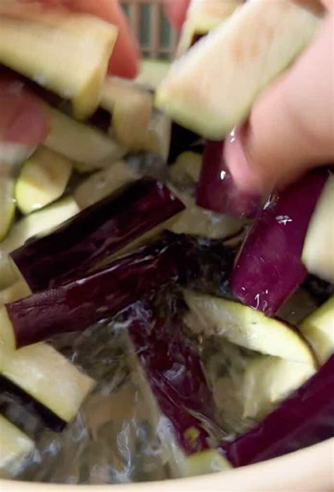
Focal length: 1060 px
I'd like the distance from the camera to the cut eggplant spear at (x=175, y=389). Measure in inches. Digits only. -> 13.2
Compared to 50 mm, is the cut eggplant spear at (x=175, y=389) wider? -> No
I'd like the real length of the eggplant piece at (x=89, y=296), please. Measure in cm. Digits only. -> 6.1
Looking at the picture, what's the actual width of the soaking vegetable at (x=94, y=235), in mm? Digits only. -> 17
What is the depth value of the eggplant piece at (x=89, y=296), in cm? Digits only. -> 33.2
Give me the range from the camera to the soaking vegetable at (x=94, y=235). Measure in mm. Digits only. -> 346
